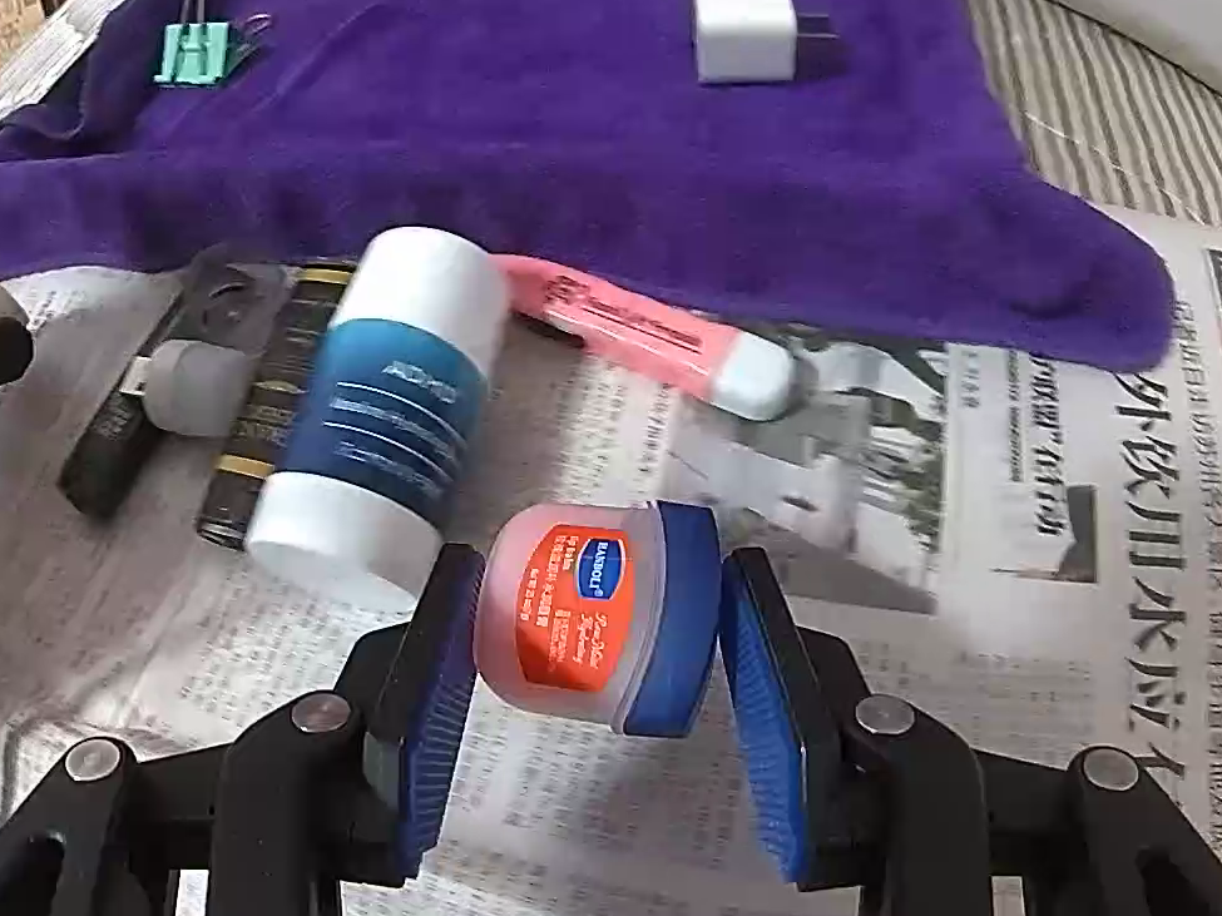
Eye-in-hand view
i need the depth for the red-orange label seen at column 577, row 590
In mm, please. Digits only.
105
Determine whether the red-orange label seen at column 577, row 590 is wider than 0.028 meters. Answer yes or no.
no
